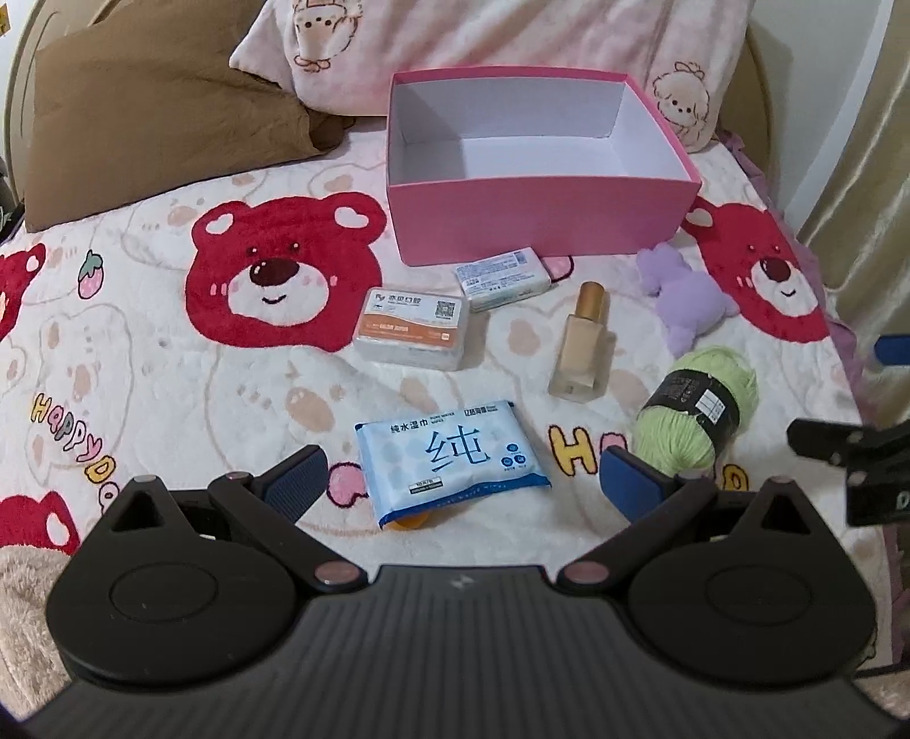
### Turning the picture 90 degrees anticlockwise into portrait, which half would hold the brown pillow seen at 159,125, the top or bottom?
bottom

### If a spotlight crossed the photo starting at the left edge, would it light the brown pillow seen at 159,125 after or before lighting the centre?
before

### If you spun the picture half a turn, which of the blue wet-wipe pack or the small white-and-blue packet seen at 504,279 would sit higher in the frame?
the blue wet-wipe pack

